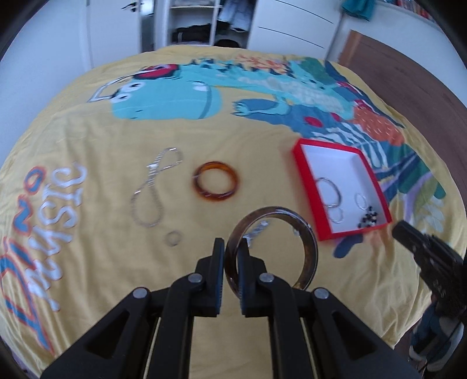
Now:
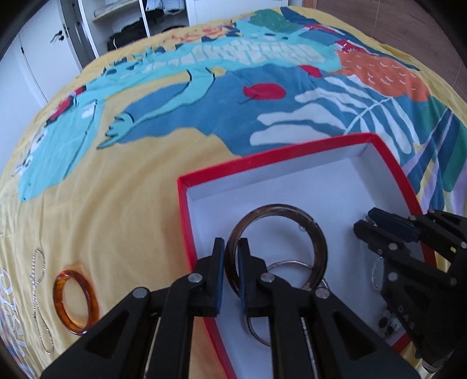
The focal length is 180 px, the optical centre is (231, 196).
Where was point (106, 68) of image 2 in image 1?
[197, 61]
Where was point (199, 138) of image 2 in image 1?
[291, 131]
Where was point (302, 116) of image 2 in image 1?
[330, 137]
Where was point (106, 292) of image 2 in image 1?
[251, 174]
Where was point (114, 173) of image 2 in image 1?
[250, 129]
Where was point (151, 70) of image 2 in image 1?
[247, 83]
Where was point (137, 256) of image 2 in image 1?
[271, 162]
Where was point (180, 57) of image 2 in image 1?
[262, 81]
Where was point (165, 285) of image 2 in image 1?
[285, 174]
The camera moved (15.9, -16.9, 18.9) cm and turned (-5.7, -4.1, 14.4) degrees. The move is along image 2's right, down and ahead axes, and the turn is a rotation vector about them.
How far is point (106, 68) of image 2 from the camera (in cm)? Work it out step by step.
Match in image 1: (197, 61)
Lens distortion: too large to triangulate
Depth by eye ≈ 37.8 cm
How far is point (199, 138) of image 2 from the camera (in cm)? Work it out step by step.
Match in image 1: (291, 131)
Lens distortion: too large to triangulate
Depth by eye ≈ 18.0 cm
